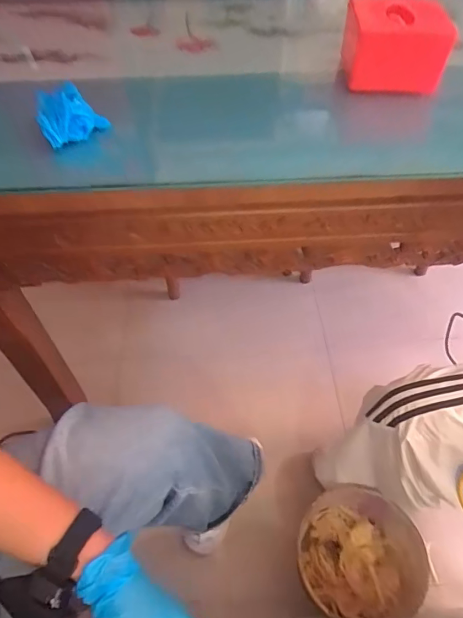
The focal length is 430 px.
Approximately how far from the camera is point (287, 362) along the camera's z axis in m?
1.06

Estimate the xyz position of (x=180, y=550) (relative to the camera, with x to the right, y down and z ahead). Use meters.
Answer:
(-0.102, 0.482, 0.855)

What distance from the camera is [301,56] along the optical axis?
758 mm

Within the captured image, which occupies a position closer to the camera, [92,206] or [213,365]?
[92,206]

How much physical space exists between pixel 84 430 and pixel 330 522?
517 millimetres

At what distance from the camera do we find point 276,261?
59.9cm

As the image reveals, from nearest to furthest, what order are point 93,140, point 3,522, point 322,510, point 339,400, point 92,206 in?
point 3,522, point 92,206, point 93,140, point 322,510, point 339,400

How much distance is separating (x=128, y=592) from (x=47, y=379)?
45.7 centimetres

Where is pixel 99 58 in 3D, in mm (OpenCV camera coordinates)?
(-193, -366, 628)

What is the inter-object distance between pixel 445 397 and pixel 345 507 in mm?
335

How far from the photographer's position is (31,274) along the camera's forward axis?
575 millimetres

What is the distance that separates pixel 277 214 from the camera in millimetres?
519

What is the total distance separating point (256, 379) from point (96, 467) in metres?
0.61

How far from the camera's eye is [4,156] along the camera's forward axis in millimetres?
554

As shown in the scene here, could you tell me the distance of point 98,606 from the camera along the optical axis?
0.36 metres

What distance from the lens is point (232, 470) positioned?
29.28 inches

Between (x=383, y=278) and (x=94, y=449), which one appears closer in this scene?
(x=94, y=449)

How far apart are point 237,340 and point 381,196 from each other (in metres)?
0.66

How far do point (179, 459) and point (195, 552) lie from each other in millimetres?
416

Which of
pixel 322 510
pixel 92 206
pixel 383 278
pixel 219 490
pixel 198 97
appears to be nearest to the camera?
pixel 92 206

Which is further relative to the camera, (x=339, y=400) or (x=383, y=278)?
(x=383, y=278)

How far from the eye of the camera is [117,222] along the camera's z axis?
0.51 m

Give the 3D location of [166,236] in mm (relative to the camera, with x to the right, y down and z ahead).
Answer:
(-81, -90, 534)
